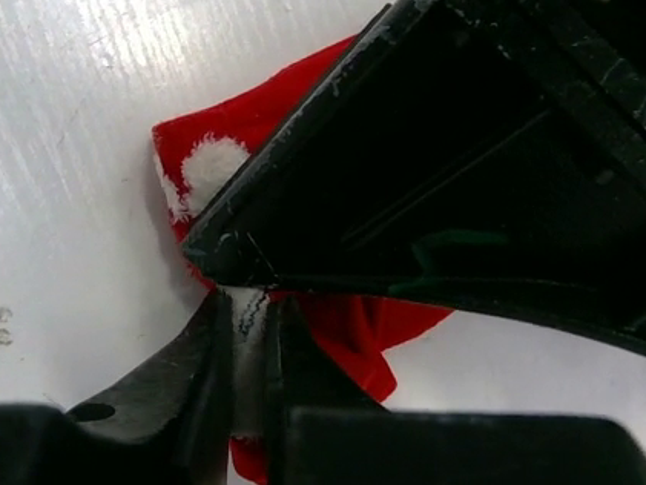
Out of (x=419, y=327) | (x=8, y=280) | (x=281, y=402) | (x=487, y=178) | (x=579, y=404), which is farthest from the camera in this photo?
(x=579, y=404)

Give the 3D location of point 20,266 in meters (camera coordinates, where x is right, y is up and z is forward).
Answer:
(-0.071, -0.006, 0.135)

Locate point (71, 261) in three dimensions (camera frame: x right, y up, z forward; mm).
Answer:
(-60, -5, 140)

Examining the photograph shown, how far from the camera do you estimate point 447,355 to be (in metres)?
0.180

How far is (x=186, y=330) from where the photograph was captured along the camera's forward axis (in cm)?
11.0

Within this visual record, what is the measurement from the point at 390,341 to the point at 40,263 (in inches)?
3.64

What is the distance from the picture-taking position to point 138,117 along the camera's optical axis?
14.4 centimetres

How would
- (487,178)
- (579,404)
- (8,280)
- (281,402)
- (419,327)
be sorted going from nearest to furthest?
(281,402) → (487,178) → (8,280) → (419,327) → (579,404)

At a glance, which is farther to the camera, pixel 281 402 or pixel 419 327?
pixel 419 327

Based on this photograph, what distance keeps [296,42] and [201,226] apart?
61 millimetres

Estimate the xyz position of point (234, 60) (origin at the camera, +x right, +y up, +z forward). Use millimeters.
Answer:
(-23, 46, 152)

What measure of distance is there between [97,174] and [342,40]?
0.073 metres

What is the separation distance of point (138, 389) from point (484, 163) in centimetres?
6.4

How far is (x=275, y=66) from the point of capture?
0.156 m

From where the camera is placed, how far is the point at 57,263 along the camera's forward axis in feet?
0.454

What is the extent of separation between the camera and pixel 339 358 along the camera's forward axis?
0.506 feet

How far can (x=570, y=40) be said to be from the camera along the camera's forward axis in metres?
0.082

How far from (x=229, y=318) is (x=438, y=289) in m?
0.042

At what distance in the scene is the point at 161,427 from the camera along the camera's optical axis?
65 millimetres

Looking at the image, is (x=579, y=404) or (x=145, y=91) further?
(x=579, y=404)

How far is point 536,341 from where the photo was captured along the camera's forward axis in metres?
0.192

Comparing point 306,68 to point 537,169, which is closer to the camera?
point 537,169

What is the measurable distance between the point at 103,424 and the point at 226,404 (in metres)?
0.053
